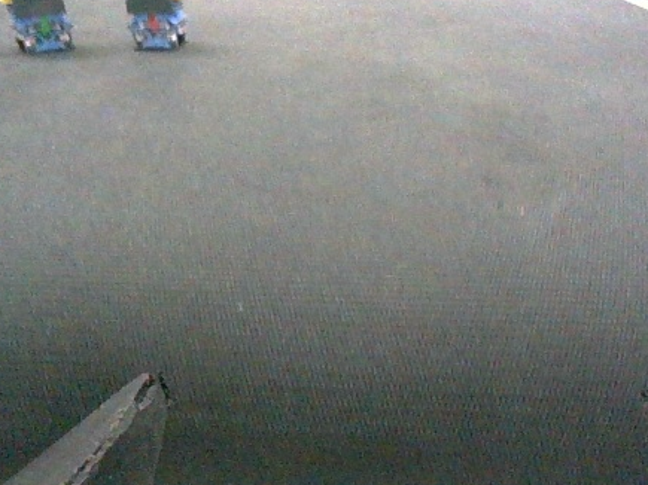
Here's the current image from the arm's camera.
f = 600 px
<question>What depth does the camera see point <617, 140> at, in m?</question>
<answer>0.283 m</answer>
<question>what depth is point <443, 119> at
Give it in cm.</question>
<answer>30.9 cm</answer>
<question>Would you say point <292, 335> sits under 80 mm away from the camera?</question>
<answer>No</answer>
